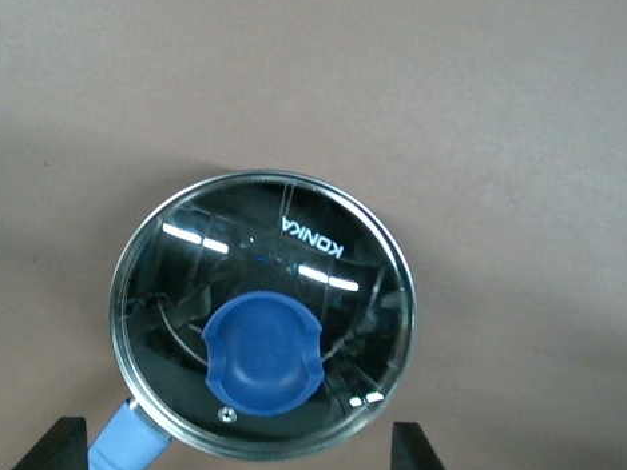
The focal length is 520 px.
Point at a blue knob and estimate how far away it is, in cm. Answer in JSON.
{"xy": [261, 337], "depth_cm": 24.6}
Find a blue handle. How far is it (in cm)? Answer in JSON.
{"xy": [127, 443], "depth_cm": 30.6}
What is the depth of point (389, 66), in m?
0.34
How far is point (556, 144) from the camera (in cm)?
35.5
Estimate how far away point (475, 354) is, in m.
0.38
